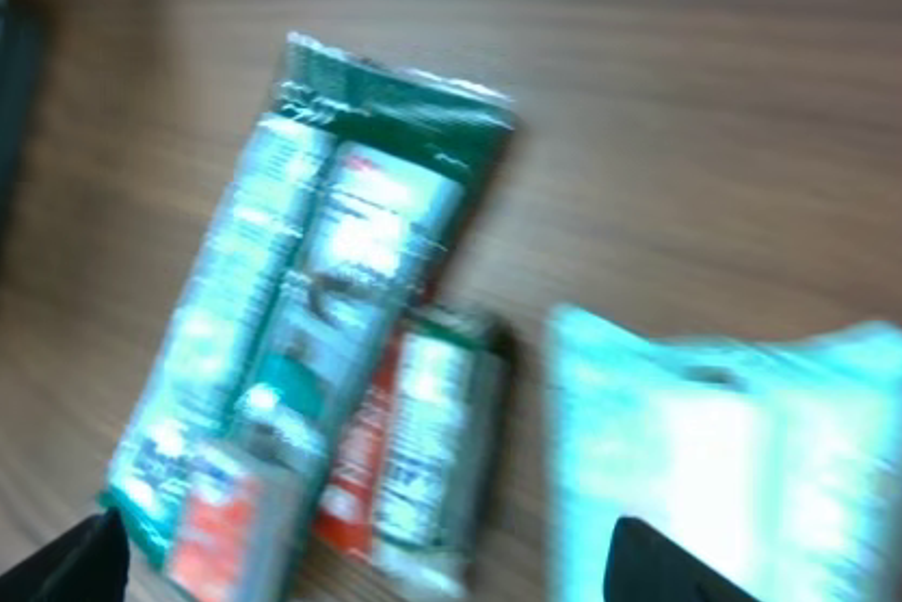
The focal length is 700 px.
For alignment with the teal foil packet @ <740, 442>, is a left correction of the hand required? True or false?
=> false
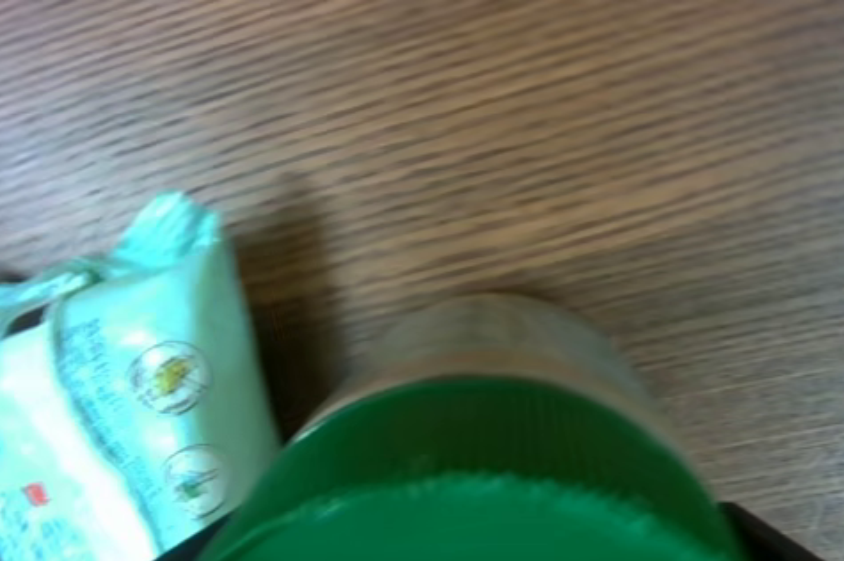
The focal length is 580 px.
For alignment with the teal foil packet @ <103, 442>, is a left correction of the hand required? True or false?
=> true
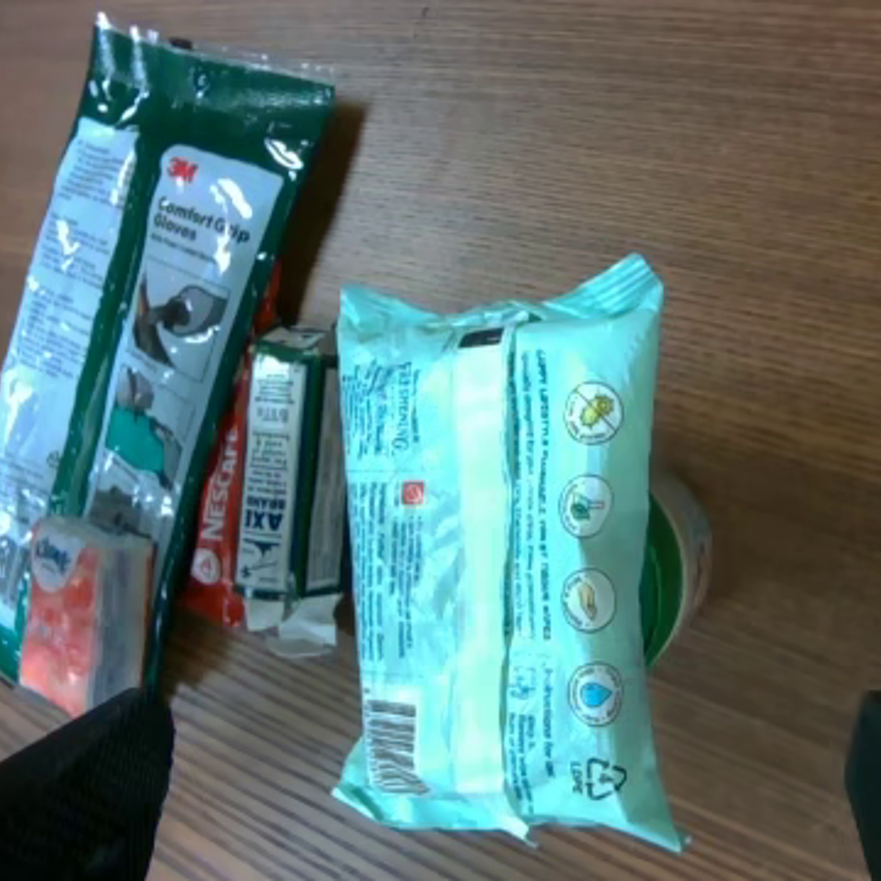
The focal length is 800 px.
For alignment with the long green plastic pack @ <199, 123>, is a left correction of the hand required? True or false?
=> true
